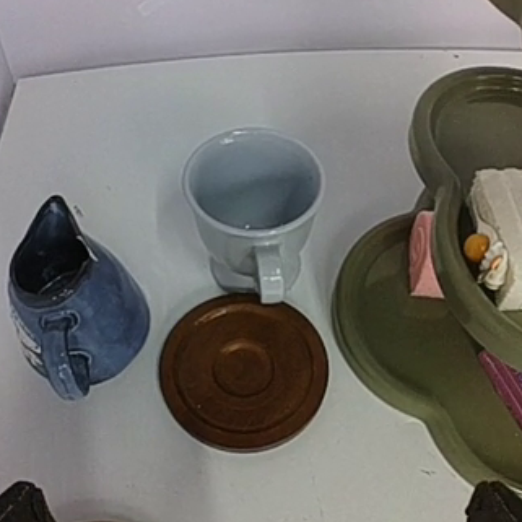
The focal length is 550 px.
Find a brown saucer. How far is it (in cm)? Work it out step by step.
Position in the image: (243, 368)
Edge pixels: (161, 374), (327, 374)
Apparent size = 327 - 161 = 166 px
True size ≈ 10.7 cm
Distance from the camera = focal length × true size / apparent size = 550 × 10.7 / 166 = 35.5 cm
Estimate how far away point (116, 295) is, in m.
0.33
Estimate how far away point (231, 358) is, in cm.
35.5
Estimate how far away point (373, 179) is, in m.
0.46
